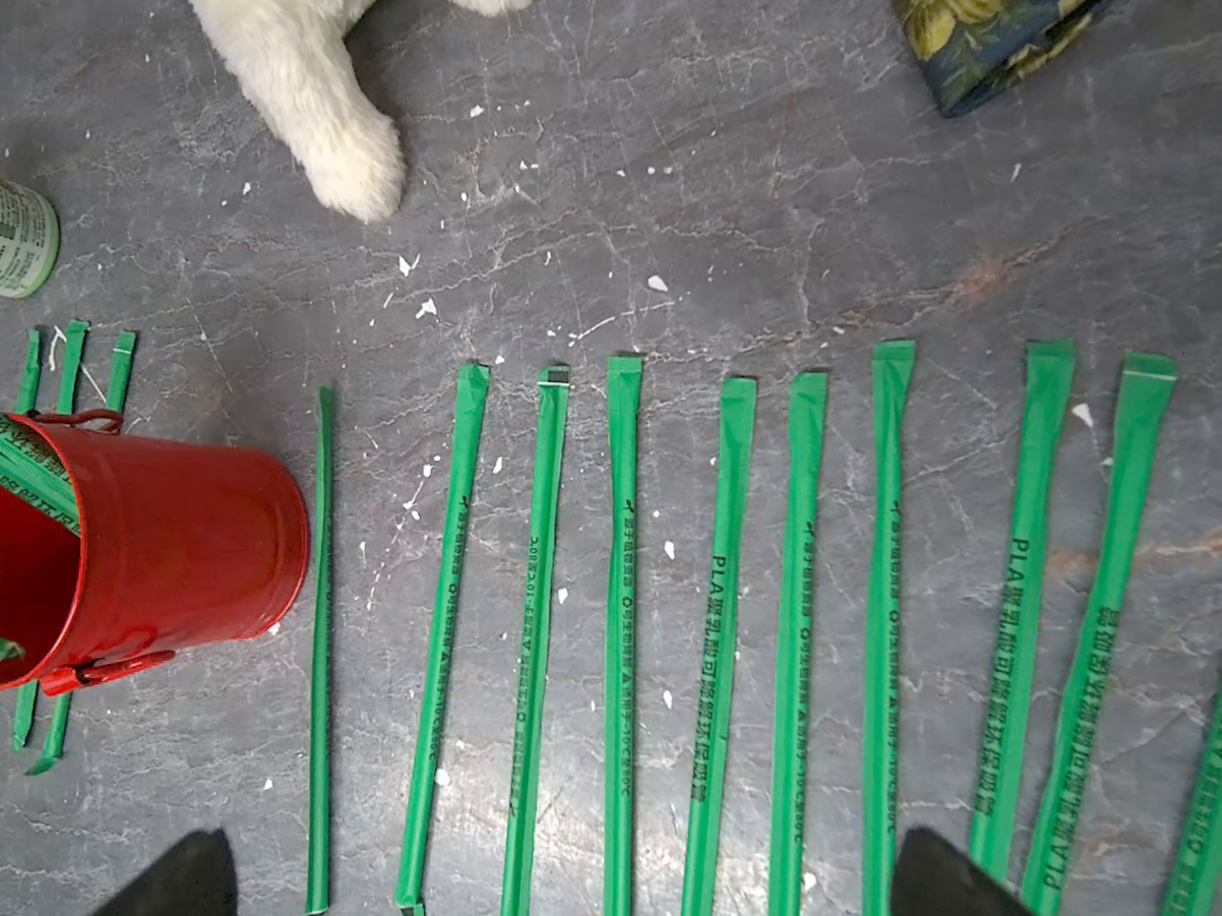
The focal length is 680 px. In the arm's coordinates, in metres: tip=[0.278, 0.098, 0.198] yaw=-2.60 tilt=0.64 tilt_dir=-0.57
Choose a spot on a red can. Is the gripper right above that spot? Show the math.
Red can: pixel (182, 549)
Where the gripper would land: (724, 662)
Error right in the picture ≈ -0.204 m
Error up in the picture ≈ 0.040 m
Picture right, in the arm's axes = (cos(yaw), sin(yaw)) = (cos(-2.60), sin(-2.60)) = (-0.857, -0.516)
Picture up, in the arm's axes = (-sin(yaw), cos(yaw)) = (0.516, -0.857)
Move = error right * picture right + error up * picture up = -0.204 * (-0.857, -0.516) + 0.040 * (0.516, -0.857) = (0.195, 0.071) m
Goal = tip + move = (0.278, 0.098) + (0.195, 0.071) = (0.473, 0.169) m
Length of the move = sqrt(0.195^2 + 0.071^2) = 0.208 m
Lined up (within 0.02 m)? 0.208 >= 0.02, so no
